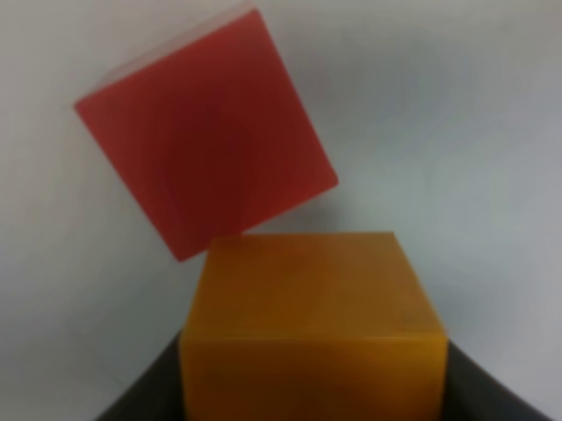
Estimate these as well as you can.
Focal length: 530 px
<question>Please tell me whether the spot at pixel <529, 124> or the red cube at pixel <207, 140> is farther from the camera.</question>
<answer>The spot at pixel <529, 124> is the more distant one.</answer>
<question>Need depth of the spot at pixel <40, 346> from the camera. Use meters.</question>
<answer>It's 0.164 meters away.</answer>
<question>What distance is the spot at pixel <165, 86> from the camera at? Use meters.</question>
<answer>It's 0.108 meters away.</answer>
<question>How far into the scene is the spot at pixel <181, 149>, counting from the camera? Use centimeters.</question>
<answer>11.4 centimeters from the camera.</answer>
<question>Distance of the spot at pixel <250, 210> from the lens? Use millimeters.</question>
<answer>122 millimeters from the camera.</answer>
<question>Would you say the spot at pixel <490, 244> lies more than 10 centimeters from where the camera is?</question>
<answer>Yes</answer>
